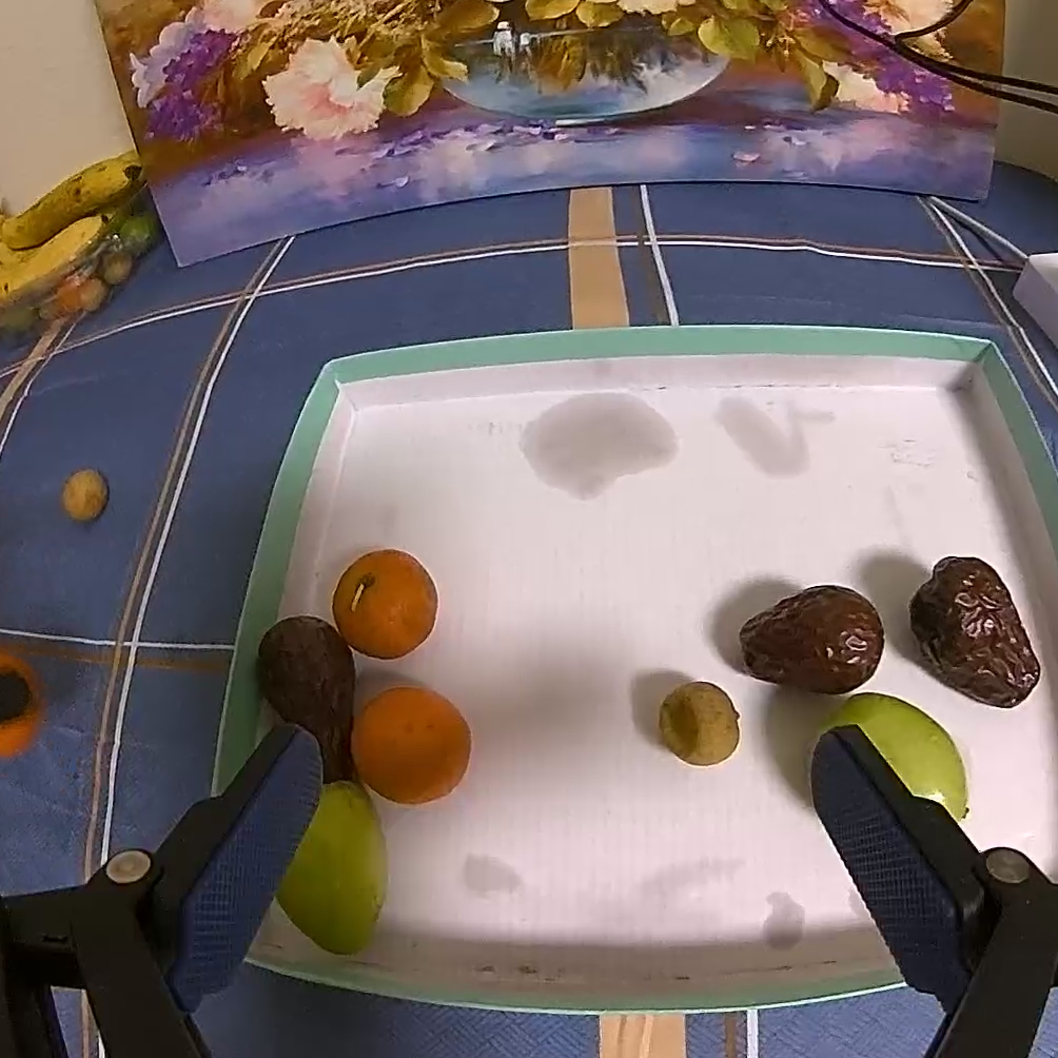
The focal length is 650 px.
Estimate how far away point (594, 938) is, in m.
0.17
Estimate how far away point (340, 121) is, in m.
0.32
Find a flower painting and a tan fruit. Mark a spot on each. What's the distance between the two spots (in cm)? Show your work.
Flower painting: pixel (545, 10), depth: about 27.1 cm
Tan fruit: pixel (700, 723), depth: about 17.3 cm
Offset in the image plane: about 35.9 cm
Depth offset = 27.1 - 17.3 = 9.8 cm
Total distance = sqrt(offset in the image plane^2 + depth offset^2) = sqrt(35.9^2 + 9.8^2) = 37.2 cm
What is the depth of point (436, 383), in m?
0.26
